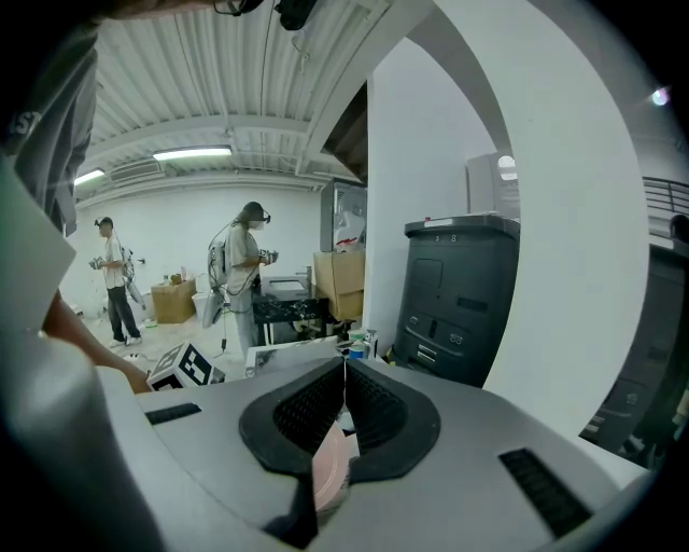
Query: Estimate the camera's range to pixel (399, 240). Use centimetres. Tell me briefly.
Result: The range from the camera to pixel (399, 240) is 102.6 centimetres.
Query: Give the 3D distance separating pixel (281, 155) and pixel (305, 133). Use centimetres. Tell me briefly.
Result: Pixel (281, 155) and pixel (305, 133) sit about 75.1 centimetres from each other.
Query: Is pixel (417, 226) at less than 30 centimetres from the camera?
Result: No.
